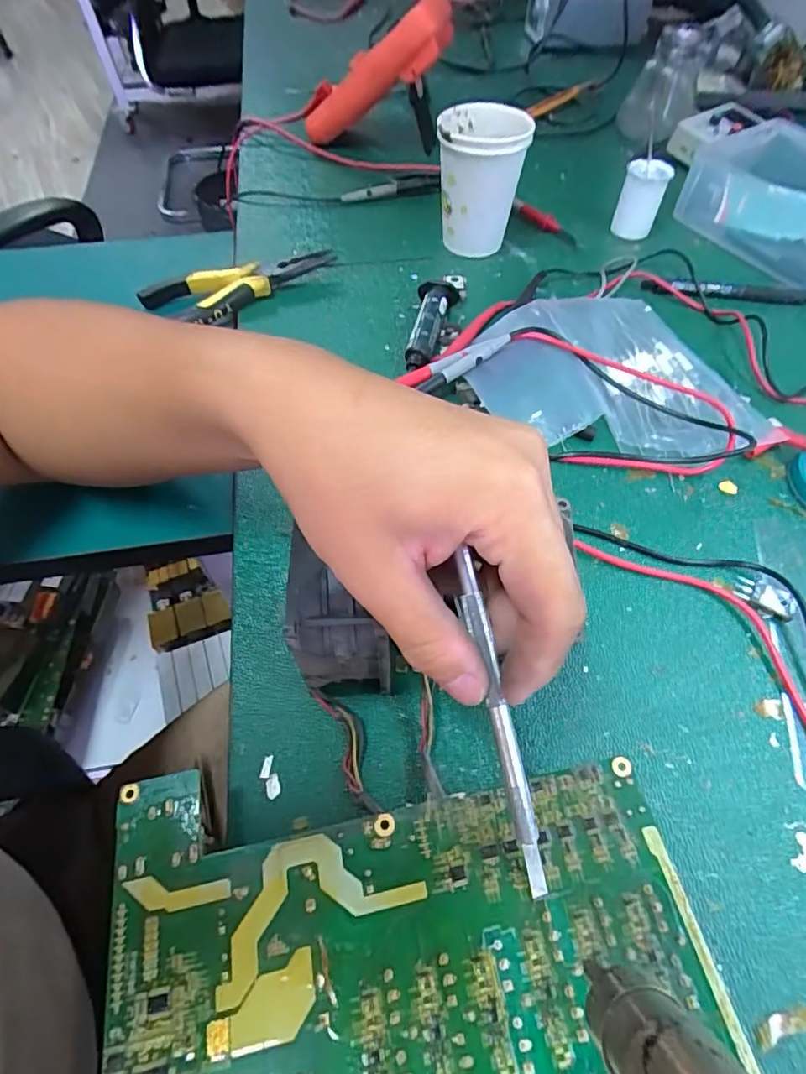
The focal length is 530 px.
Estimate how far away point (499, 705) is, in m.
0.18
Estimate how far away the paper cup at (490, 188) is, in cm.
44.6
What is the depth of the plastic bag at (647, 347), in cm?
37.1
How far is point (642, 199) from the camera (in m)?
0.45
